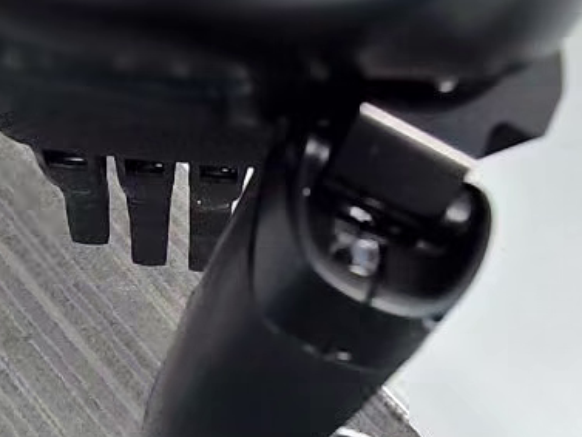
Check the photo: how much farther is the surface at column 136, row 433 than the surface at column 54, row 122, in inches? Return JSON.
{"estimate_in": 19.0}
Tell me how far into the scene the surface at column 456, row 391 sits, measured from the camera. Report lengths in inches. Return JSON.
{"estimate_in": 20.8}
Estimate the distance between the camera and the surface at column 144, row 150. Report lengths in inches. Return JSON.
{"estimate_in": 3.0}
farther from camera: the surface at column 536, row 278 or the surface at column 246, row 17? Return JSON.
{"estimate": "surface at column 536, row 278"}
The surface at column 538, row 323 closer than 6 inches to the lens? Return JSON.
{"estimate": false}
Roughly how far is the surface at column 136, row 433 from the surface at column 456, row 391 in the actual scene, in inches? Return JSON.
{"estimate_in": 15.1}
